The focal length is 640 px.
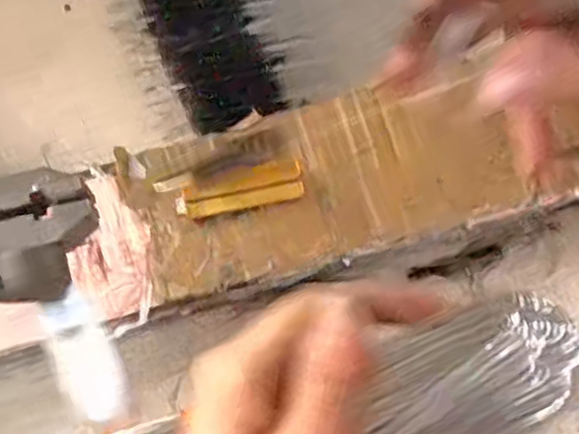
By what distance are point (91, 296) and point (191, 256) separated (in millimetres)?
64

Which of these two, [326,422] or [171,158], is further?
[171,158]

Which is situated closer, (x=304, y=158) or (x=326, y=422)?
(x=326, y=422)

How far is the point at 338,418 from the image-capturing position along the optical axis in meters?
0.206

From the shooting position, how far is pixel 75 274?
378mm

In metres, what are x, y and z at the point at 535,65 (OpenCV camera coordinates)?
(0.069, -0.042, 0.182)

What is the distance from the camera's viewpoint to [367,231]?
0.387 meters

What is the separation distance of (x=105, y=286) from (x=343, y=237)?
146mm

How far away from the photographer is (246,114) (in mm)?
399

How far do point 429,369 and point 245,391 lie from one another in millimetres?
231

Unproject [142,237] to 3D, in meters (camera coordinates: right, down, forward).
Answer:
(-0.090, 0.013, 0.386)

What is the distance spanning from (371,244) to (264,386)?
0.195 m

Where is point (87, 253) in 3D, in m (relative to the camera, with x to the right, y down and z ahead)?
(-0.123, 0.022, 0.384)

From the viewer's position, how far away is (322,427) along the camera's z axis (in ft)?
0.667

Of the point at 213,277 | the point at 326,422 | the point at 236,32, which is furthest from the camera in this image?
the point at 236,32

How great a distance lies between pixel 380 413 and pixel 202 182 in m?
0.181

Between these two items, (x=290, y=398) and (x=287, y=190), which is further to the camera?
(x=287, y=190)

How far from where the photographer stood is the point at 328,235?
1.265 feet

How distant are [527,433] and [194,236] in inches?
9.43

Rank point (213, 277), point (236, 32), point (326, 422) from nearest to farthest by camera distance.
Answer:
point (326, 422) → point (213, 277) → point (236, 32)

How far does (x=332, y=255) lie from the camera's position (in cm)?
38.7

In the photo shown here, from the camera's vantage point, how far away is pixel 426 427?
402mm

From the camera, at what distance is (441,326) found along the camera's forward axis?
410 millimetres
